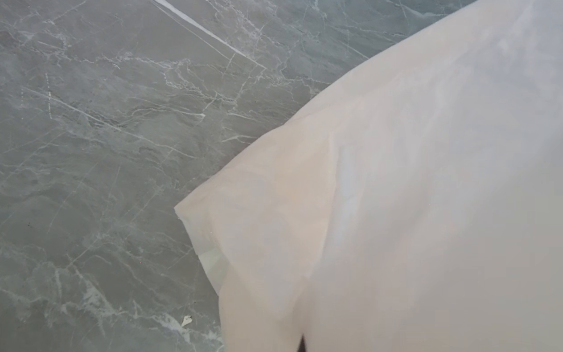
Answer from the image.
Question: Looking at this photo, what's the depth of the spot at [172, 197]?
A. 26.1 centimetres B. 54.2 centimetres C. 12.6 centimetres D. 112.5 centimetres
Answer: A

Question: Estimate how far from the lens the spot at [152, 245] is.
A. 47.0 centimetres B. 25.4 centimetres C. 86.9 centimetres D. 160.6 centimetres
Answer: B

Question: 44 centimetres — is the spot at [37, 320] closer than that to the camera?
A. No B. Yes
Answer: B

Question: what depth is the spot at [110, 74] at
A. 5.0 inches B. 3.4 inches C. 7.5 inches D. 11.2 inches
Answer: D

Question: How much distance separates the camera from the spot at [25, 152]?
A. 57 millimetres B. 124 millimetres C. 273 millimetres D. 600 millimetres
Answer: C

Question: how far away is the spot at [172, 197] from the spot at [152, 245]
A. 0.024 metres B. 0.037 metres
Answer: B

